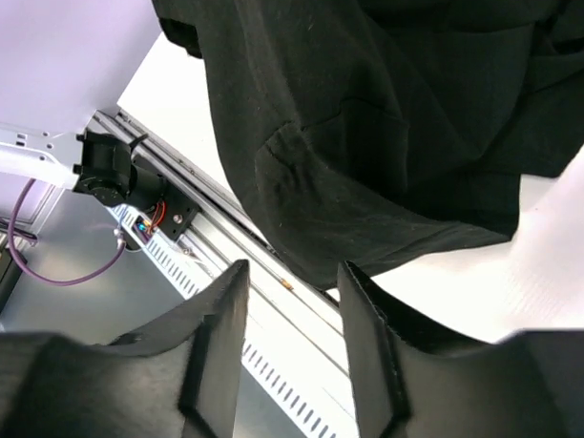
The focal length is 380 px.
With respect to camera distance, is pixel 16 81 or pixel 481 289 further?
pixel 16 81

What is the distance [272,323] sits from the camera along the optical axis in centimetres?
46.8

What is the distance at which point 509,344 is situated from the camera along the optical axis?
0.113ft

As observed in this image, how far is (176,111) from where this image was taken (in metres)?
0.668

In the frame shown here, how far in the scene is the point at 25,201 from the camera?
778mm

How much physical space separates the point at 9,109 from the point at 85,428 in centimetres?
84.6

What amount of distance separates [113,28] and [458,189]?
716 millimetres

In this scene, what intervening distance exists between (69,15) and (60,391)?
2.736ft

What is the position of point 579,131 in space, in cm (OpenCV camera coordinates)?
(27.5, -8.4, 34.8)

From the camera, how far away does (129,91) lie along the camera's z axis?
75.9 cm

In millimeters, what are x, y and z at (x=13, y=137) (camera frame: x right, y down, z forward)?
(-330, -96, 443)

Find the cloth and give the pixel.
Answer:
(370, 129)

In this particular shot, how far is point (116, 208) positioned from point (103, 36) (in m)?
0.345

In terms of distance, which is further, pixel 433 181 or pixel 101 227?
pixel 101 227

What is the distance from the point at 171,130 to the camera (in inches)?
26.00

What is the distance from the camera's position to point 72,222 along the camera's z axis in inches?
28.98

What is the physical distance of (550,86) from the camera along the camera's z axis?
0.362 metres

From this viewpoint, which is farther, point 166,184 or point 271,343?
point 166,184
